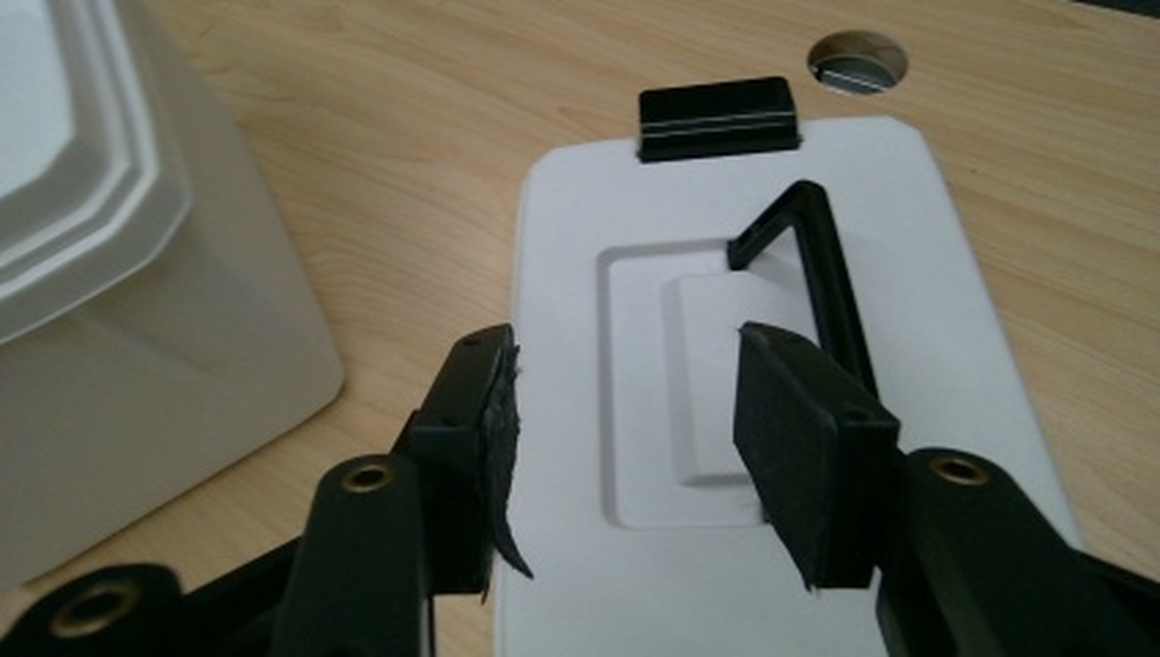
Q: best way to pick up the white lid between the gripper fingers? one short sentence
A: Grasp the raised black handle on top and lift straight up, after making sure the black clip at the far edge isn't holding it down.
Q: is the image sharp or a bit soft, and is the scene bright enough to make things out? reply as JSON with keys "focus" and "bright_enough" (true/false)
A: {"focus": "a bit soft", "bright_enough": true}
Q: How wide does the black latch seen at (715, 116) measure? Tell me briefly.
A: The breadth of the black latch seen at (715, 116) is about 1.3 in.
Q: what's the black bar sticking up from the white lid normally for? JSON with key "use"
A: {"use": "a handle for lifting or carrying"}
